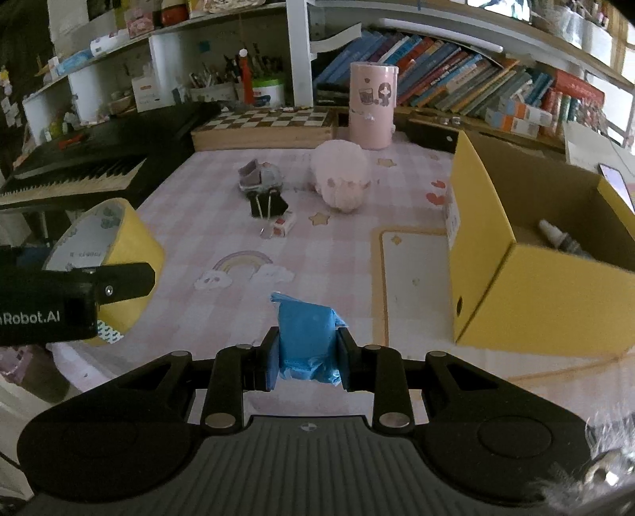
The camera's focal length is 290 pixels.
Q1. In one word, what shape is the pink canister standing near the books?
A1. Cylindrical

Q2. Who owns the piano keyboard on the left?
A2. Can't tell from the photo.

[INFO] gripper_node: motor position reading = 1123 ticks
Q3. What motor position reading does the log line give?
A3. The log line gives a motor position reading of 1123 ticks.

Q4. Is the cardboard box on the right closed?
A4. No, the box on the right is open.

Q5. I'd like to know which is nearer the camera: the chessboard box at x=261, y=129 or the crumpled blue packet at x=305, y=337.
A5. The crumpled blue packet.

